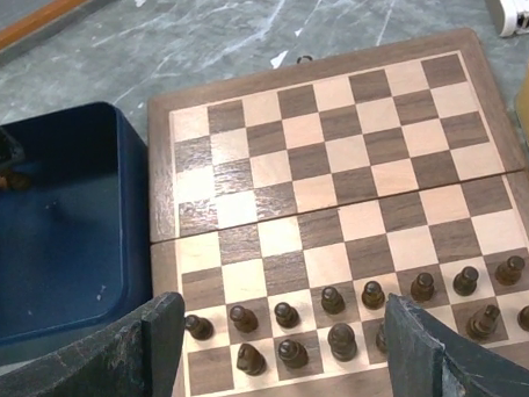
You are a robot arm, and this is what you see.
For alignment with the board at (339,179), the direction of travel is right.
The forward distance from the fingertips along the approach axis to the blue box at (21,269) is 17.2 cm.
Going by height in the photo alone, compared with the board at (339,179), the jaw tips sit lower.
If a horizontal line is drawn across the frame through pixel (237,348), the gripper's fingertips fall above it.
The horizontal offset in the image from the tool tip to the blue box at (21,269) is 23.2 cm left.
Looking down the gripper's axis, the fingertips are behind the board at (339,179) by 20.5 cm.
